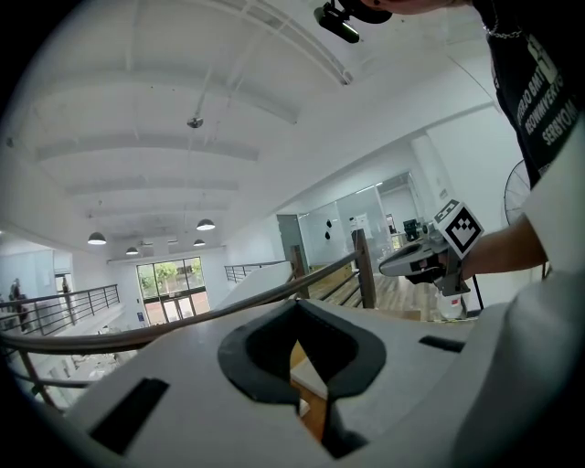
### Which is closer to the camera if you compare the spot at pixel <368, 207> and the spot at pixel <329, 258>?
the spot at pixel <368, 207>

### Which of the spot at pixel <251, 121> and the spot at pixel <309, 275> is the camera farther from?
the spot at pixel <251, 121>

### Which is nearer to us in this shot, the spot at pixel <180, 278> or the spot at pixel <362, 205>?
the spot at pixel <362, 205>

